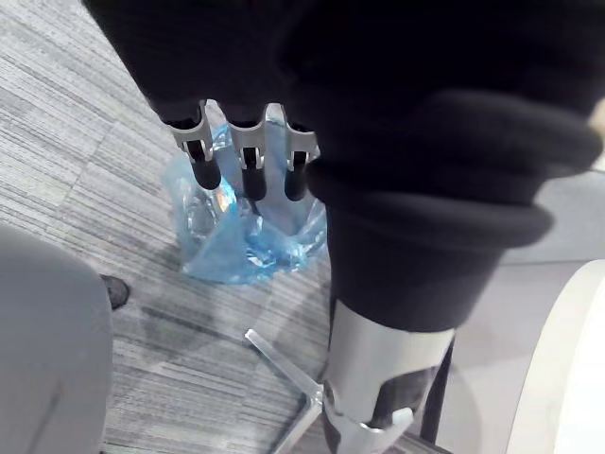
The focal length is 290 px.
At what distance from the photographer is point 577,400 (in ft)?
0.546

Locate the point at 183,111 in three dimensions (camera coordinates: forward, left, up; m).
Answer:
(0.089, 0.039, 0.038)

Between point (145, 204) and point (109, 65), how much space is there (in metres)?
0.269

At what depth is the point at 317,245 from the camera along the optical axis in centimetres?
47.5

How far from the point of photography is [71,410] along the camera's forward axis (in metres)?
0.135

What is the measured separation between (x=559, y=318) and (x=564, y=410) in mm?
62

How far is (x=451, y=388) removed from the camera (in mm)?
902

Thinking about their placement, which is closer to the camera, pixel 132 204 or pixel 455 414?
pixel 132 204

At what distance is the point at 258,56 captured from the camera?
0.061 m

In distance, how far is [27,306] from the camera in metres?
0.136

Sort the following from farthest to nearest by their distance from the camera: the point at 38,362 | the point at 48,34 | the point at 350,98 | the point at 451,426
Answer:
the point at 451,426
the point at 48,34
the point at 38,362
the point at 350,98

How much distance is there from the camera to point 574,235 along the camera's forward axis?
1.668 ft

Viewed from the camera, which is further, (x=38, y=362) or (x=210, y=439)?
(x=210, y=439)

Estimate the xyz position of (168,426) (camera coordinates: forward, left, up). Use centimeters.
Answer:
(54.1, 26.4, -35.8)

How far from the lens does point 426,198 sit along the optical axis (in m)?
0.059

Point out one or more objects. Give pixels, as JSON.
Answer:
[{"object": "blue bag", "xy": [237, 248]}]

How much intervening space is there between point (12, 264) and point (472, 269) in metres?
0.203

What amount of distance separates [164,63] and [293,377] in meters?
0.682
